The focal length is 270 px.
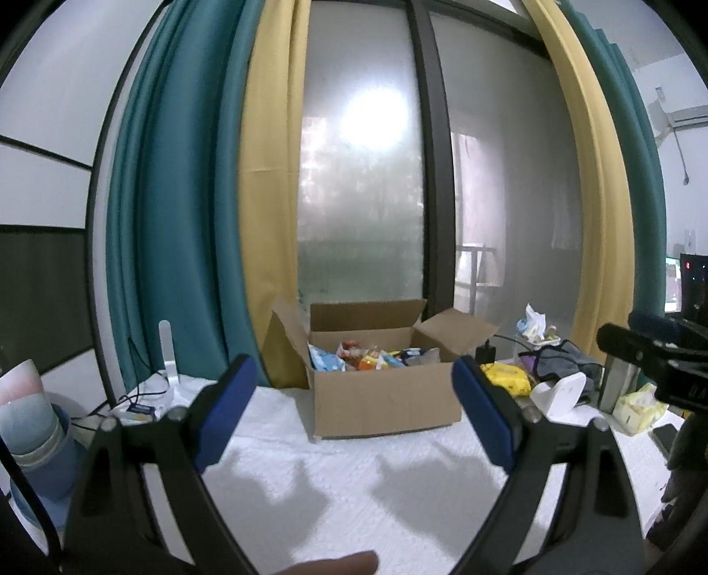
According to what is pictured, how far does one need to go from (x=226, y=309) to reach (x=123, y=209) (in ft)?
1.063

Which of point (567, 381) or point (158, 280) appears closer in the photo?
point (567, 381)

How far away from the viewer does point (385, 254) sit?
650 mm

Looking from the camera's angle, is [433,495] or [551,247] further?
[551,247]

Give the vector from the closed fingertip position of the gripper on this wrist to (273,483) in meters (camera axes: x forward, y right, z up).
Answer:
(0.166, -0.110, -0.252)

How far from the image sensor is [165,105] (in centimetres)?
40.4

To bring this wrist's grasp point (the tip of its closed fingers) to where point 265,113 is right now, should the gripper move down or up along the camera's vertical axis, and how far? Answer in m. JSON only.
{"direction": "up", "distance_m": 0.324}

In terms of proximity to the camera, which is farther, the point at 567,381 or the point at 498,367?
the point at 498,367

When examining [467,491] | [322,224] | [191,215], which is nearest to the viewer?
[467,491]

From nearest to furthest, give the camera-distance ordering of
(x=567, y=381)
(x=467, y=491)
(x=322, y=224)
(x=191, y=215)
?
(x=467, y=491)
(x=567, y=381)
(x=191, y=215)
(x=322, y=224)

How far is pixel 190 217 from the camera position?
0.458m

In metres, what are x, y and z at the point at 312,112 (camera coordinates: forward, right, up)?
(0.537, -0.088, 0.398)

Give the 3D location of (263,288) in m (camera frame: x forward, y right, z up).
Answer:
(0.532, -0.177, -0.011)

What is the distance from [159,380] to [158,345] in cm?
8.8

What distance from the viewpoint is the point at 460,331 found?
1.804ft

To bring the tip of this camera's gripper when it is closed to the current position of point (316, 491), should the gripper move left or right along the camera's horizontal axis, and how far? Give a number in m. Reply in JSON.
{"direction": "left", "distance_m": 0.047}

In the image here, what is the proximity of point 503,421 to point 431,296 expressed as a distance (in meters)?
0.605

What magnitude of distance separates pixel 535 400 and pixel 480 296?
1.064 feet

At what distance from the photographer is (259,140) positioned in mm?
404

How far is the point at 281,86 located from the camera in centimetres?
34.6

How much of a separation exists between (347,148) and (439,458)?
2.138 feet

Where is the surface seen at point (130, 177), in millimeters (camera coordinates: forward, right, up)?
(403, -473, 227)

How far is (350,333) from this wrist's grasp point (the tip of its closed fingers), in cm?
52.4

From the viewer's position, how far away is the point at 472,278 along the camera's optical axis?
2.174 ft

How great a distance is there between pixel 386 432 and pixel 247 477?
23.5 centimetres

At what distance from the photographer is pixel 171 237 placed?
1.500 ft

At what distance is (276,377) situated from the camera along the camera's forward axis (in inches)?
23.21
